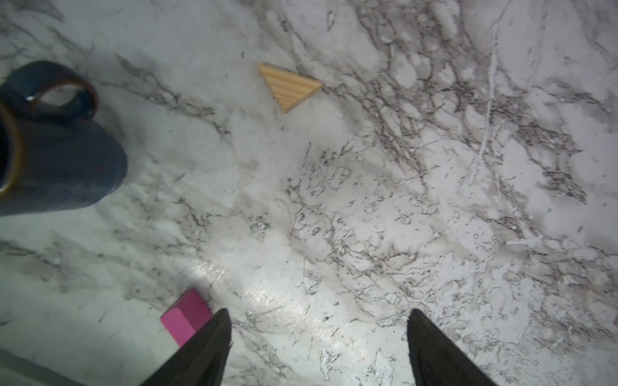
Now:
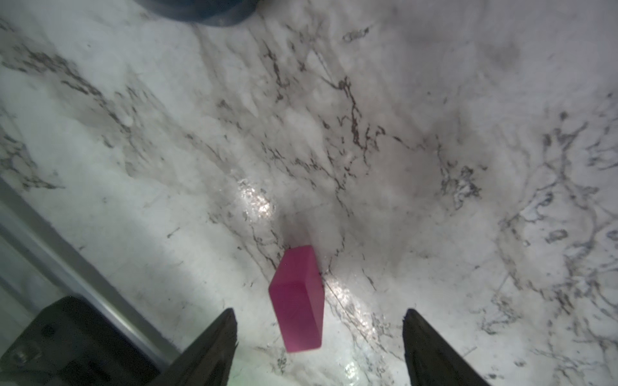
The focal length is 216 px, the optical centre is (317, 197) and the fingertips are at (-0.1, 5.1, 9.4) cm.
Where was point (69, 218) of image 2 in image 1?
[21, 340]
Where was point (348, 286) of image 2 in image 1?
[224, 302]
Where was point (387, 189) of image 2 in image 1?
[223, 241]
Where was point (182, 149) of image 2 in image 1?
[97, 264]
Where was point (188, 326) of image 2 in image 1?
[128, 378]
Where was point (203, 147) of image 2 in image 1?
[111, 258]
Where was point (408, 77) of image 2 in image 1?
[212, 187]
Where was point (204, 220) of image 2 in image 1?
[122, 300]
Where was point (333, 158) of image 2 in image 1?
[189, 236]
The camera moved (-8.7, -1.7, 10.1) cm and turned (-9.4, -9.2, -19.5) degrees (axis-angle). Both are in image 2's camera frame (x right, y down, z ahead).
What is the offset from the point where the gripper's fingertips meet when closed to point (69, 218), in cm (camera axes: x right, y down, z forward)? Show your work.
Match in image 1: (21, 340)
Lens distortion: small, but non-square pixels can throw off triangulation
Depth ~ 11.7 cm
Right of the camera ~ -13.5 cm
Down from the camera ~ 1.0 cm
Offset = (right, down, depth) - fingertips = (-13.5, 1.0, 11.7) - (-0.1, 5.1, 9.4) = (-13.4, -4.1, 2.3) cm
Between the fingers? no
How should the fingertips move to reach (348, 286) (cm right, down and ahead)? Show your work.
Match in image 1: (224, 302)
Lens distortion: small
Without the rotation = (224, 302) rotated by (9.4, 9.2, 19.5) degrees = (245, 230)
Parallax in x = 245 - 348 = -103 px
Pixels from centre = 245 - 317 = -72 px
Depth = (focal length * move right - pixels from centre * move ahead) / parallax = (216 * (-8.7) - (-72) * 10.1) / (-103) = (-1879.2 - (-727.2)) / (-103) = -1152 / (-103) = 11.2 cm
Right of the camera ~ 1.6 cm
Down from the camera ~ 4.3 cm
Offset = (right, down, depth) - fingertips = (1.6, 4.3, 11.2) - (-0.1, 5.1, 9.4) = (1.7, -0.8, 1.8) cm
Between the fingers? no
